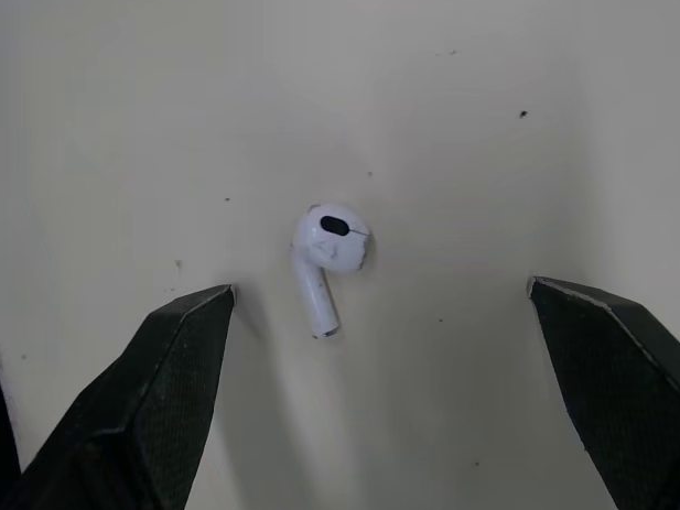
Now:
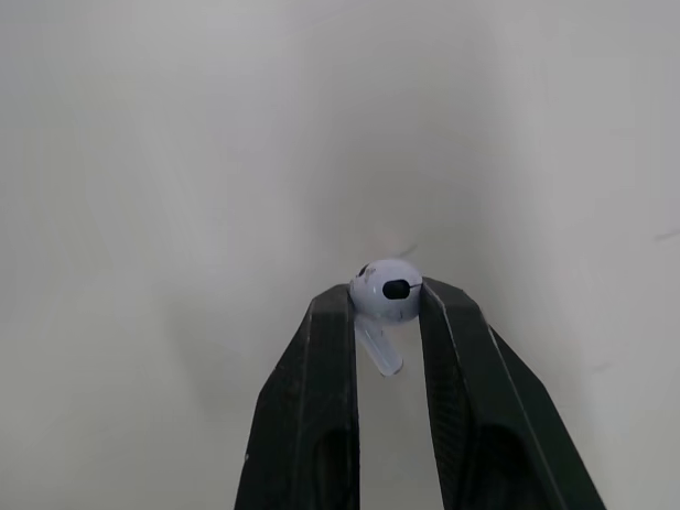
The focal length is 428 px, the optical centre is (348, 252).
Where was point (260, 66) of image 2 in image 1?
out of view
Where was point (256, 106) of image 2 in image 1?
out of view
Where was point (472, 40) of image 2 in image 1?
out of view
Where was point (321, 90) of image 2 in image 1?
out of view
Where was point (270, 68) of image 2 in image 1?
out of view
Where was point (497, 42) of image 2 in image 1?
out of view
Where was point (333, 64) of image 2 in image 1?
out of view
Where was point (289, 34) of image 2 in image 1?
out of view
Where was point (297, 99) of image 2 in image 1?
out of view
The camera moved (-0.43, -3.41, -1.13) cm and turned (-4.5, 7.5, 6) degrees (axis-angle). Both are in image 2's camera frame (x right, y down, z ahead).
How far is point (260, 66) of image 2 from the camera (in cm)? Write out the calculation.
In image 1: out of view, so can't triangulate
Depth ≈ 9.6 cm
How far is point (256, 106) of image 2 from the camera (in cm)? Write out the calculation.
In image 1: out of view, so can't triangulate
Depth ≈ 9.8 cm
